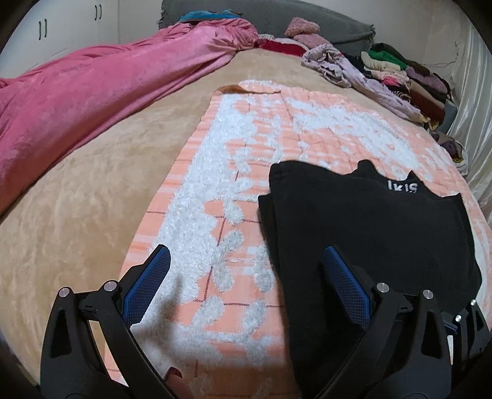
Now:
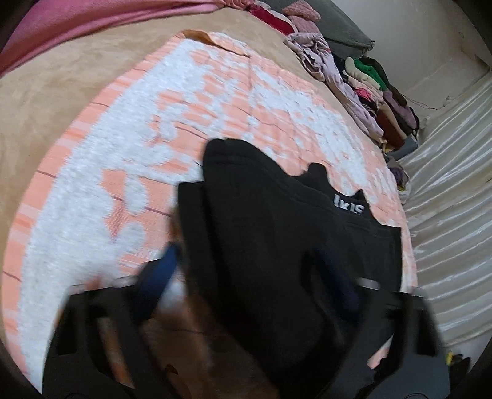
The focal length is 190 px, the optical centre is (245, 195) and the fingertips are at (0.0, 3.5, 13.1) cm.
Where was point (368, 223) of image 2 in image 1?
[425, 197]
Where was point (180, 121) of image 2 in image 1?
[249, 159]
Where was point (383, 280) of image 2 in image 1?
[453, 248]
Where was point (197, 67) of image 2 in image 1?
[245, 115]
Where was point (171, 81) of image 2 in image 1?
[230, 132]
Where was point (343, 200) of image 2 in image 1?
[396, 184]
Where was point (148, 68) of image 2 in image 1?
[207, 126]
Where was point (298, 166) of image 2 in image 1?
[349, 168]
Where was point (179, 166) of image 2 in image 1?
[260, 189]
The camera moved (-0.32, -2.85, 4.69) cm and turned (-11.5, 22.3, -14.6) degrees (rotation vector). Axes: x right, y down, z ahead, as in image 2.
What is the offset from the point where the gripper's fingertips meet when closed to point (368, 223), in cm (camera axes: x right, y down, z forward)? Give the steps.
Match in image 1: (425, 197)
Lens distortion: too large to triangulate
Depth by eye ≈ 24.9 cm
Right of the camera ≈ 19.0 cm
Down from the camera ≈ 4.3 cm
From the fingertips = (right, down, depth) − fingertips = (19.0, 4.3, 24.9) − (0.0, 3.5, 13.1) = (19.0, 0.8, 11.8) cm
Between the fingers? no
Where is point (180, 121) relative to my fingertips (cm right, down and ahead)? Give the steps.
Match in image 1: (249, 159)
Lens distortion: too large to triangulate
Depth by eye ≈ 15.3 cm
Right of the camera ≈ -5.9 cm
Down from the camera ≈ -6.7 cm
From the fingertips = (right, down, depth) − fingertips = (-5.9, -6.7, 15.3) − (0.0, 3.5, 13.1) = (-5.9, -10.2, 2.2) cm
Between the fingers? no
